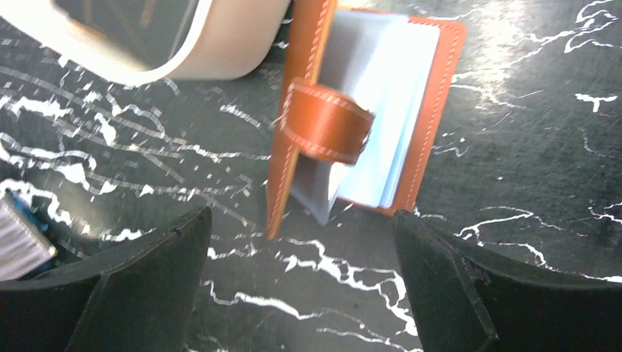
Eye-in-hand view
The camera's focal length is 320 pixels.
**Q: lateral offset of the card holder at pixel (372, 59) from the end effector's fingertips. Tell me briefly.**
Roughly 3.8cm right.

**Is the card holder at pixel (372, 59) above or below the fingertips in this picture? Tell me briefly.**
In the picture, the card holder at pixel (372, 59) is above the fingertips.

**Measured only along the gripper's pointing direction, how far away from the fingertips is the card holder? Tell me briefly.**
Still 7.5cm.

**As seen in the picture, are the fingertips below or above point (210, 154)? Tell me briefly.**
The fingertips appear below point (210, 154) in the picture.

